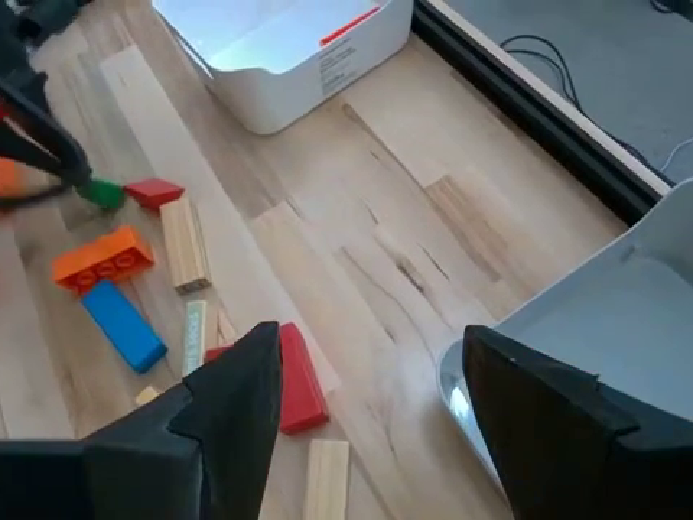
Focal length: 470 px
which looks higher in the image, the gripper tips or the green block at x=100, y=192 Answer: The green block at x=100, y=192 is higher in the image.
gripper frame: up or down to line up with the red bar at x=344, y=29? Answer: You'd move up.
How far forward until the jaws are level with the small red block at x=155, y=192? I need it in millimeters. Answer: I'd say 284 mm.
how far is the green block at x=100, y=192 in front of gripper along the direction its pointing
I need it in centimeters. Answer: 28.6 cm along the approach axis.
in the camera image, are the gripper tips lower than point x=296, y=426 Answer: No.
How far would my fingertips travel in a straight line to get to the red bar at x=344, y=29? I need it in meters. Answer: I'd put it at 0.337 m.
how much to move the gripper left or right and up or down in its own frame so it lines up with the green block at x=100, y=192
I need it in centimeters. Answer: Move 20.5 cm left and 2.5 cm down.
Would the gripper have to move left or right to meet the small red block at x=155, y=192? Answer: I'd say left.
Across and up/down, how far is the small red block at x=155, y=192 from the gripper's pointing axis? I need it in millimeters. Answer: It's 158 mm left and 25 mm down.
